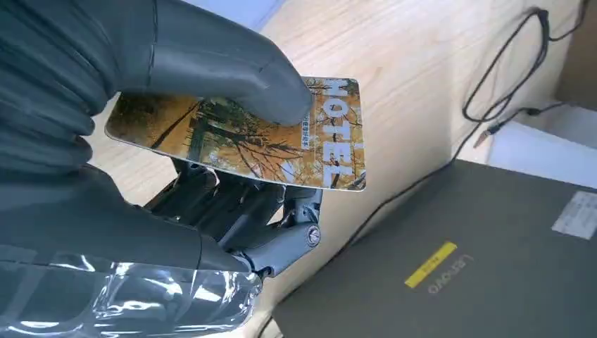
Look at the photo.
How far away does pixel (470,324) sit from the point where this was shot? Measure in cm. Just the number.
26.5
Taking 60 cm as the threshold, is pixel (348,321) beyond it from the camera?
Nope.
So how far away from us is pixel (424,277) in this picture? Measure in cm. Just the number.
32.2
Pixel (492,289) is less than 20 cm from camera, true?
Nope.
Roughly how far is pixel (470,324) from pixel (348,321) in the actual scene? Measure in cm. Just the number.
11.6
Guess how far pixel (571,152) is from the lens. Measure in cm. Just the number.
43.3
